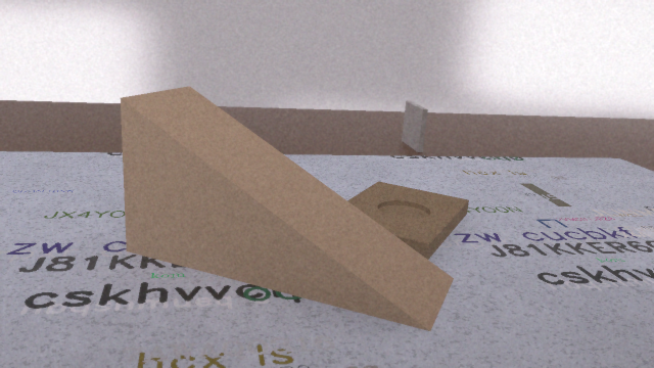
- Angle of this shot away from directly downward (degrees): 73°
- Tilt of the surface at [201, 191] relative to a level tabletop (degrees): 90°
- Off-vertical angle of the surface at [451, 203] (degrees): 90°
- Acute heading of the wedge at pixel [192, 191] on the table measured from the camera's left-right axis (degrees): 22°
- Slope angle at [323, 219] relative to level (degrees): 27°
